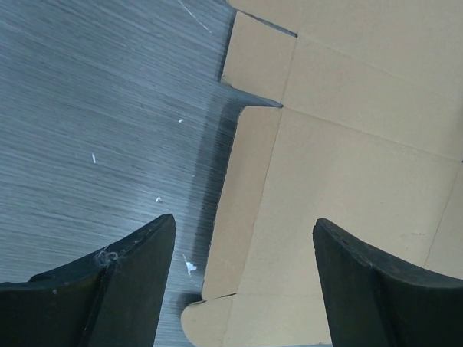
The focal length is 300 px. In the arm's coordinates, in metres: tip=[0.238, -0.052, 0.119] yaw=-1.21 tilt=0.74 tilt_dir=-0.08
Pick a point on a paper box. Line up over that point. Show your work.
Paper box: pixel (380, 82)
Where the gripper would land: (195, 178)
Offset right in the picture ~ 0.183 m
Offset up in the picture ~ 0.084 m
Picture right, in the arm's axes = (cos(yaw), sin(yaw)) = (cos(-1.21), sin(-1.21)) = (0.353, -0.936)
Picture up, in the arm's axes = (-sin(yaw), cos(yaw)) = (0.936, 0.353)
Move = offset right * picture right + offset up * picture up = 0.183 * (0.353, -0.936) + 0.084 * (0.936, 0.353) = (0.143, -0.142) m
Goal = tip + move = (0.238, -0.052) + (0.143, -0.142) = (0.381, -0.194) m
Length of the move = sqrt(0.143**2 + (-0.142)**2) = 0.202 m
Lined up before moving (within 0.02 m)? 0.202 >= 0.02, so no
